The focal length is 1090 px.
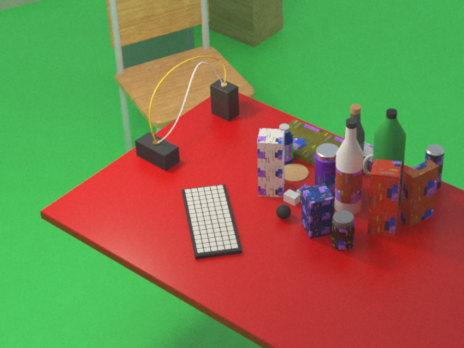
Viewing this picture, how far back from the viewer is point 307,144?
3.35 m

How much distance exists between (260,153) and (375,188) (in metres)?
0.36

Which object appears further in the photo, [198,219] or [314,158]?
[314,158]

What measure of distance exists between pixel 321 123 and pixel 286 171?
157.0cm

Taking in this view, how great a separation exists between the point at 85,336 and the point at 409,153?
5.354 feet

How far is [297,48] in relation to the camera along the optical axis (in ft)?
17.45

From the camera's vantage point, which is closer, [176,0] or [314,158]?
[314,158]

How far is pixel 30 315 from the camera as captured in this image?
3.92 metres

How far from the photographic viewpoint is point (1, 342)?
3.82 metres

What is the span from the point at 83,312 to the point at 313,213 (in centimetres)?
127.7

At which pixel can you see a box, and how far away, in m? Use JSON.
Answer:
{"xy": [419, 193], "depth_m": 2.997}

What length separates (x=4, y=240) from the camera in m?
4.25

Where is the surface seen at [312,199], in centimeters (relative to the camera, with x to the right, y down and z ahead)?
(21.8, 6.8, 296.5)

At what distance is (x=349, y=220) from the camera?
2.93 meters

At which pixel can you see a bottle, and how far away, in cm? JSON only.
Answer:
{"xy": [349, 171], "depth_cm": 301.1}

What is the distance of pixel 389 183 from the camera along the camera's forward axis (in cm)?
291.5

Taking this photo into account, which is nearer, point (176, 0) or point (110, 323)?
point (110, 323)

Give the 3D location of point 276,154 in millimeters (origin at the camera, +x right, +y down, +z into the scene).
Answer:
(126, -54, 3086)

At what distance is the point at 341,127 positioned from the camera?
4.78m
